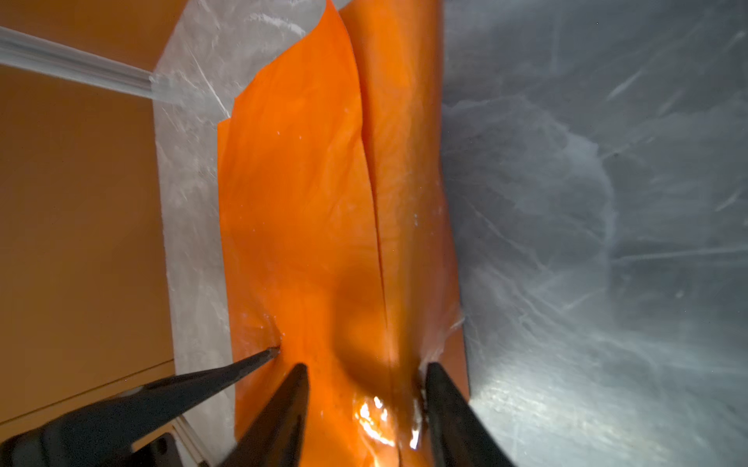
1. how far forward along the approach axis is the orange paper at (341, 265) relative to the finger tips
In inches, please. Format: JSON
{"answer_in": 1.0}
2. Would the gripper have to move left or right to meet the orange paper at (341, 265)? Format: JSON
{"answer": "left"}
